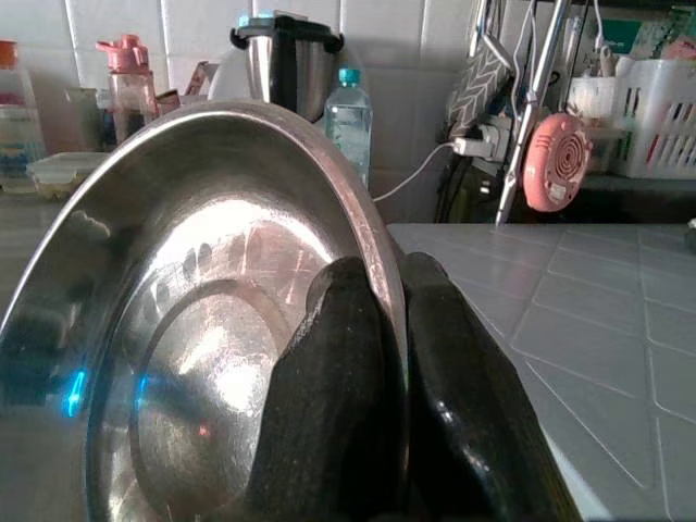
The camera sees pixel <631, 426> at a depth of 28.4 centimeters.
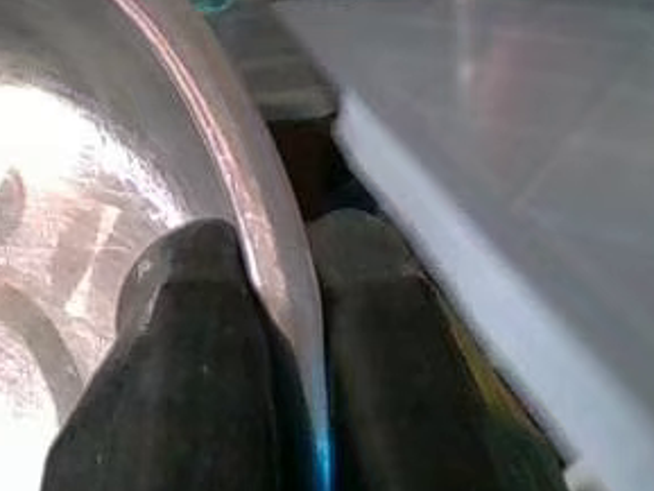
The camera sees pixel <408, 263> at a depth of 8.6 centimeters.
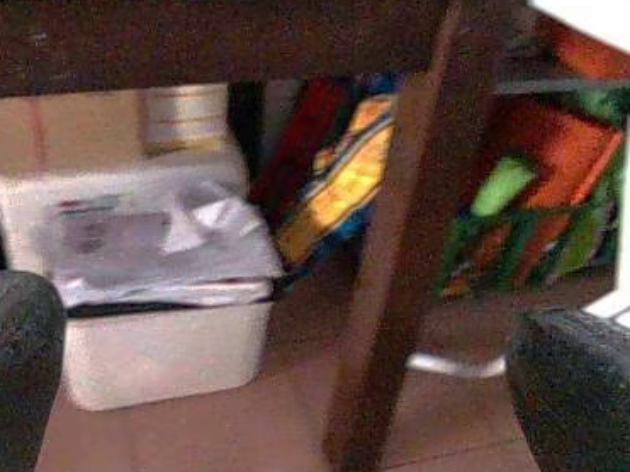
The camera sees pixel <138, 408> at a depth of 100.1 centimeters.
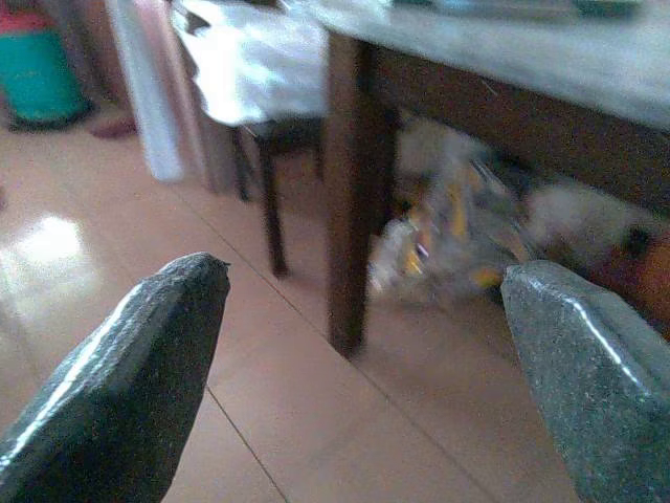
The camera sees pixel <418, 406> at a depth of 86.9 centimeters.
